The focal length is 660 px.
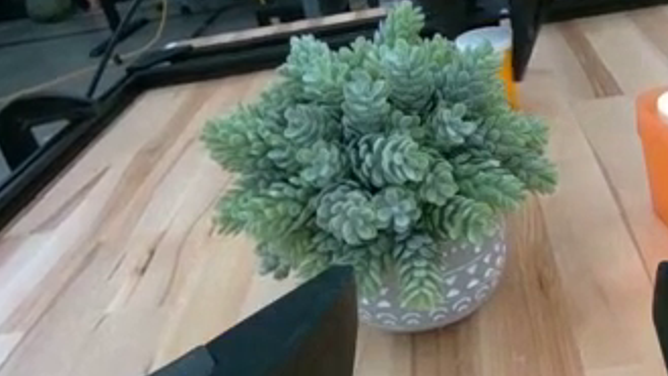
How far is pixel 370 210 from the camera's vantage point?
254 millimetres

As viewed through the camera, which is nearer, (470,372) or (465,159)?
(465,159)

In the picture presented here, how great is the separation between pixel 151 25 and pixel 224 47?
10.203 ft

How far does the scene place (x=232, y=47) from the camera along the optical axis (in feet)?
2.679

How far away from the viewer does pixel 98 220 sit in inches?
20.77

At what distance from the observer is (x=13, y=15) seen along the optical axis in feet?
14.293

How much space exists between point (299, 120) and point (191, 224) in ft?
0.766

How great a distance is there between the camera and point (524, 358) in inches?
11.56

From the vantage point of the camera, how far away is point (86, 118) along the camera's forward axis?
0.699 meters

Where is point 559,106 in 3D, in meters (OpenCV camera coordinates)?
(0.180, -0.065, 0.505)

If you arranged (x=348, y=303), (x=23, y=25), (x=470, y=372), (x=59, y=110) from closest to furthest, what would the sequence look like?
(x=348, y=303), (x=470, y=372), (x=59, y=110), (x=23, y=25)

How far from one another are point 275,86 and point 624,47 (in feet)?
1.347

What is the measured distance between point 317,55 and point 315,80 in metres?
0.021

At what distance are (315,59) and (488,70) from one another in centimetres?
7.5

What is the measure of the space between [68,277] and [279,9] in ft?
8.650

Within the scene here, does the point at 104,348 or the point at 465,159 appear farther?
the point at 104,348

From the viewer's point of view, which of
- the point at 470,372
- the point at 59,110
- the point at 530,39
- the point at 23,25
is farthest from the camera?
the point at 23,25

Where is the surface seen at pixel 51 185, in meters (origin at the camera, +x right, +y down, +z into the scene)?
(-0.236, -0.002, 0.610)

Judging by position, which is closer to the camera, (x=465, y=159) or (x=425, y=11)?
(x=465, y=159)

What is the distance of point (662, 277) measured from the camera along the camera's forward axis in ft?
0.312

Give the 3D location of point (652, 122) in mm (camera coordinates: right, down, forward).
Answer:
(168, -34, 324)

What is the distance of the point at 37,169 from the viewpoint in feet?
2.035

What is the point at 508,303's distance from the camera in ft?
1.073
